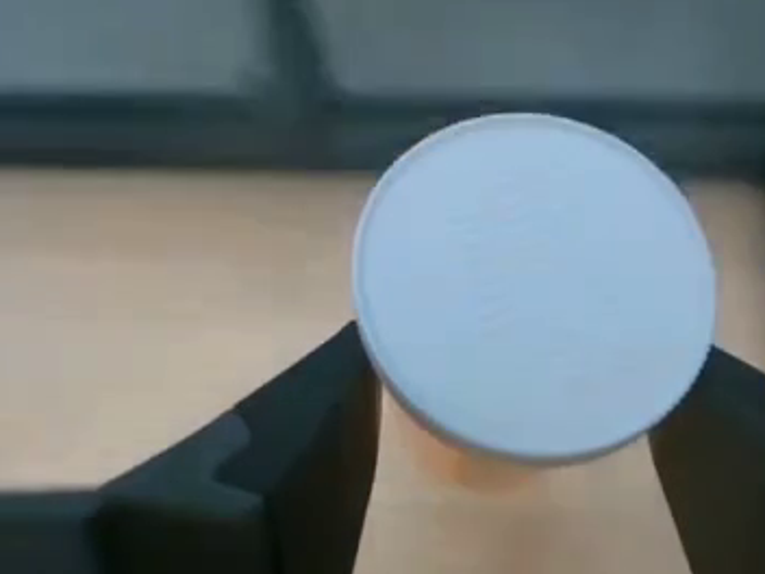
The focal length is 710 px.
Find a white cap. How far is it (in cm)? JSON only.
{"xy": [535, 272], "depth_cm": 8.4}
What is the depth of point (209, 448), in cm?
6.5
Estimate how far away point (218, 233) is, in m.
0.222
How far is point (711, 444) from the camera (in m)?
0.082
